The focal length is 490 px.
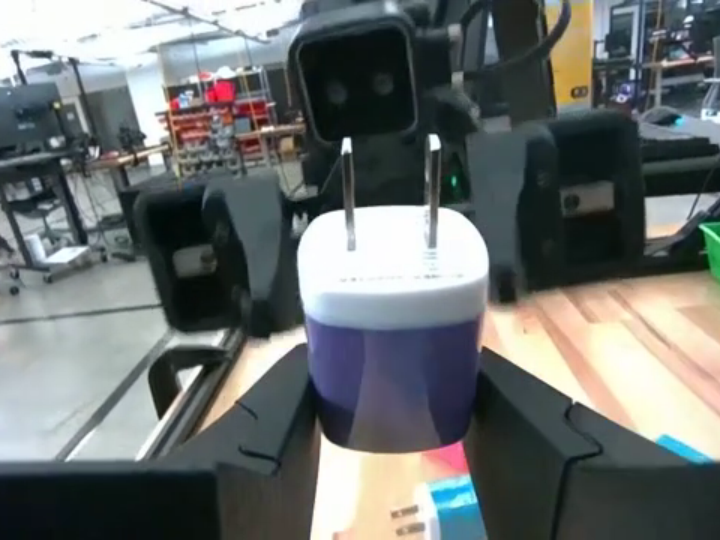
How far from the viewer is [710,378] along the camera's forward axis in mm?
381

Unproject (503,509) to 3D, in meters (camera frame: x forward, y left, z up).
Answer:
(0.080, -0.024, -0.039)

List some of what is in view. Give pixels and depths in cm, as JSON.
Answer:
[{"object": "prongs", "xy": [432, 192], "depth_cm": 7.9}, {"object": "purple charger plug", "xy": [392, 324], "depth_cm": 7.3}]

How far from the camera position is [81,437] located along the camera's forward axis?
1.817 metres

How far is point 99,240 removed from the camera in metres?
4.164

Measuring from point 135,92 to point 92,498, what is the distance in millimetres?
5007

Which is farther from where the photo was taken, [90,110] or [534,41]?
[90,110]

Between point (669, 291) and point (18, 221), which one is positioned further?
point (18, 221)

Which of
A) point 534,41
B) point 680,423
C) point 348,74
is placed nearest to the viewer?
point 348,74

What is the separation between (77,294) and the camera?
338.7 centimetres

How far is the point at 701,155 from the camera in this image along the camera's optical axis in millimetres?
790

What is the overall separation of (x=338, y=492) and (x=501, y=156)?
0.258 metres

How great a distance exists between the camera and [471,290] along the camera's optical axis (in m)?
0.074

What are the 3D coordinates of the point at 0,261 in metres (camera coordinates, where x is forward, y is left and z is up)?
(3.724, 2.838, 0.066)

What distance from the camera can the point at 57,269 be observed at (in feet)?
12.349

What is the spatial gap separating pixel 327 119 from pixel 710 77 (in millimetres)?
5233

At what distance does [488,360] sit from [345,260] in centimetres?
3.7

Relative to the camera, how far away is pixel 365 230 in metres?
0.082
